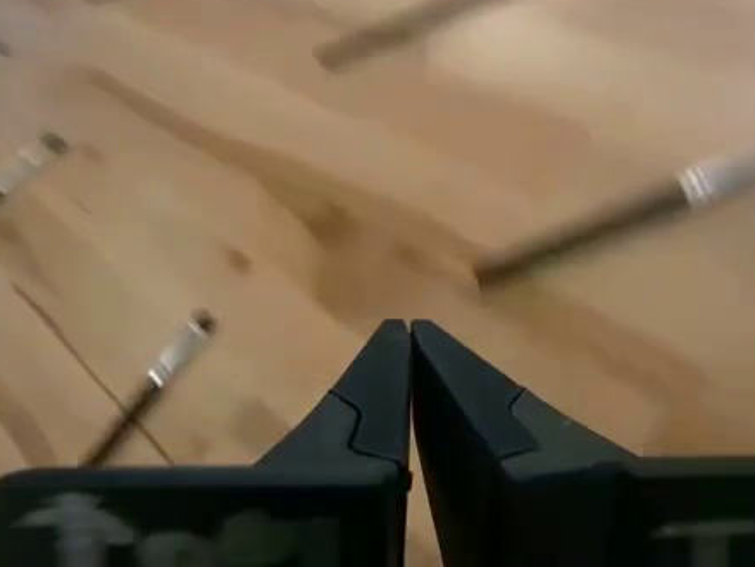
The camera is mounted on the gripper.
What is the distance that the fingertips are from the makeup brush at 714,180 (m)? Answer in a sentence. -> The gap from the gripper tips to the makeup brush at 714,180 is around 0.164 meters.
